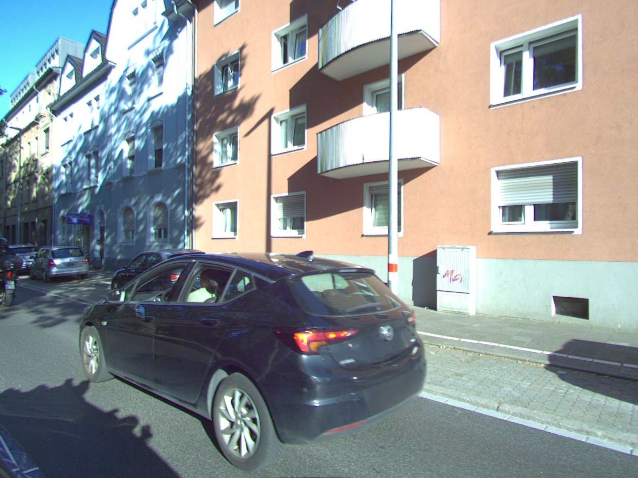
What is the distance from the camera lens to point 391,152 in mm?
8846

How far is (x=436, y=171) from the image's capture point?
928 cm

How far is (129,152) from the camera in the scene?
21.2m

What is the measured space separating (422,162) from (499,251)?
2542 mm

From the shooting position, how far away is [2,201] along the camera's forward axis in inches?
1654

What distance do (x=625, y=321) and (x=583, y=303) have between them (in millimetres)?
669

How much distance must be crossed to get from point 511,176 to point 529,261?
5.85ft

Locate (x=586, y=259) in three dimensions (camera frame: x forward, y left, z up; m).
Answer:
(7.34, -4.89, -0.35)

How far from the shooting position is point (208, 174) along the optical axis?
1559cm

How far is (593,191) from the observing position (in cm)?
730

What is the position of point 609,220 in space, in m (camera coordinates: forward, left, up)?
(7.17, -5.18, 0.33)

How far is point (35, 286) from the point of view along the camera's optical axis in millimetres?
15850

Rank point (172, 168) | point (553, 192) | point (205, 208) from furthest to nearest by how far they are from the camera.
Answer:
point (172, 168), point (205, 208), point (553, 192)

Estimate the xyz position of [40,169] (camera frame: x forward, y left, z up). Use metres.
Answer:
(31.78, 22.47, 5.49)

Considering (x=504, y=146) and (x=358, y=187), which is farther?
(x=358, y=187)

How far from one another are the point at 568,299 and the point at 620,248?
1.31 metres

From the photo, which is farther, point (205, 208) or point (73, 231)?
point (73, 231)

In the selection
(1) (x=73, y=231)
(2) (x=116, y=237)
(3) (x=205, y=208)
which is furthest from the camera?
(1) (x=73, y=231)

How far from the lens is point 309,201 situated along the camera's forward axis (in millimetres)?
11976

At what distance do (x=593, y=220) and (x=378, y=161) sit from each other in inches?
170

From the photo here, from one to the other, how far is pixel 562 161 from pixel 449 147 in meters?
2.26

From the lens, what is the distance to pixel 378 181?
10393 millimetres

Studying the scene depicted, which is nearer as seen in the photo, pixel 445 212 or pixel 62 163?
pixel 445 212
